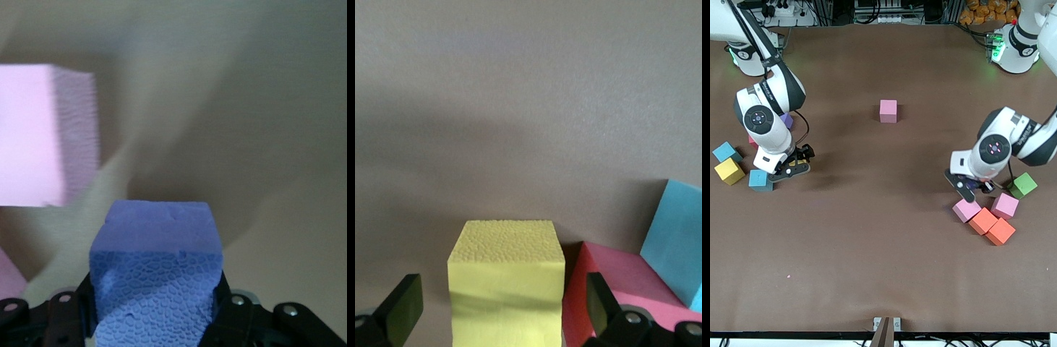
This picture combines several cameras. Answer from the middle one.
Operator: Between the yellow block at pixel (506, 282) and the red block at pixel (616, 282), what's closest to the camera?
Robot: yellow block
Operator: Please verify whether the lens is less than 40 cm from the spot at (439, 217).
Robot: Yes
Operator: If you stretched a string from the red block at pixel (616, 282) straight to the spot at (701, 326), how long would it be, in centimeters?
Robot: 6
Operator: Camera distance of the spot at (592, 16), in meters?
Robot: 0.17
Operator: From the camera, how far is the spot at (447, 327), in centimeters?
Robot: 21
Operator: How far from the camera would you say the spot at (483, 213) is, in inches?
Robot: 8
